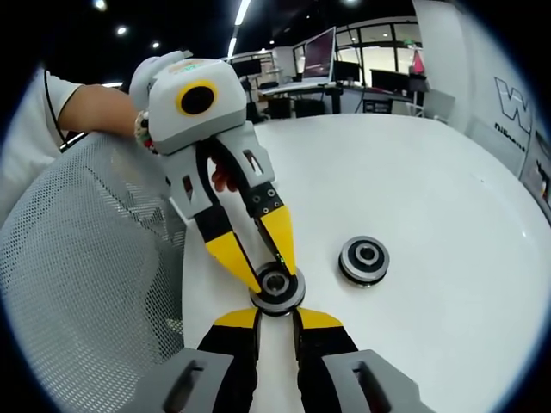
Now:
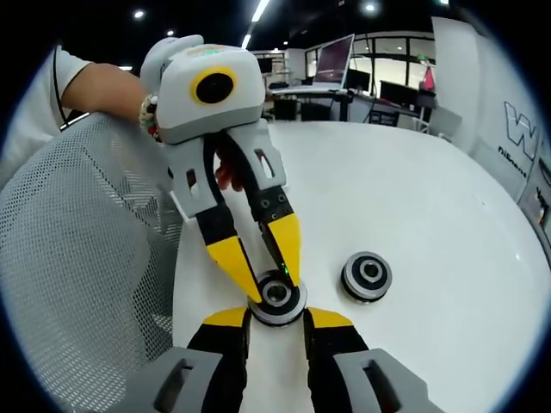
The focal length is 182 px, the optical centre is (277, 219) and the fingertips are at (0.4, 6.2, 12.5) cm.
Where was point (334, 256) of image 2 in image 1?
[330, 243]
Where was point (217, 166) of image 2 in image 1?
[212, 170]
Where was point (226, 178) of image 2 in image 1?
[222, 181]
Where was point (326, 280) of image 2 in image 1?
[324, 265]
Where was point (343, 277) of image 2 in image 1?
[340, 262]
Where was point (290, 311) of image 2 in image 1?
[289, 299]
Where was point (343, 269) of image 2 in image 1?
[340, 254]
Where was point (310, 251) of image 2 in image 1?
[307, 240]
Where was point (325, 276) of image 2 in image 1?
[323, 262]
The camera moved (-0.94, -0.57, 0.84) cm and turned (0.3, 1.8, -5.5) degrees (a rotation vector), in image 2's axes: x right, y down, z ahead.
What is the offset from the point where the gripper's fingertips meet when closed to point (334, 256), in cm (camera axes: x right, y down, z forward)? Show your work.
Match in image 1: (330, 243)
Lens distortion: too large to triangulate
Estimated depth ≈ 16.0 cm
Right of the camera ≈ 5.3 cm
Down from the camera ≈ 3.5 cm
From the fingertips = (right, down, depth) - fingertips = (5.3, 3.5, 16.0) - (0.4, 6.2, 12.5) = (4.9, -2.7, 3.5) cm
Between the fingers? no
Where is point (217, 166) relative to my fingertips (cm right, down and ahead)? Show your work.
Match in image 1: (212, 170)
Lens distortion: small
With the camera's turn undone = (212, 170) rotated by (-0.3, -1.8, 5.5) degrees = (211, 164)
Shift in x = 211 - 217 = -6 px, too small to triangulate
Estimated depth ≈ 30.0 cm
Right of the camera ≈ -10.6 cm
Down from the camera ≈ -9.3 cm
From the fingertips = (right, down, depth) - fingertips = (-10.6, -9.3, 30.0) - (0.4, 6.2, 12.5) = (-11.0, -15.5, 17.5) cm
Between the fingers? no
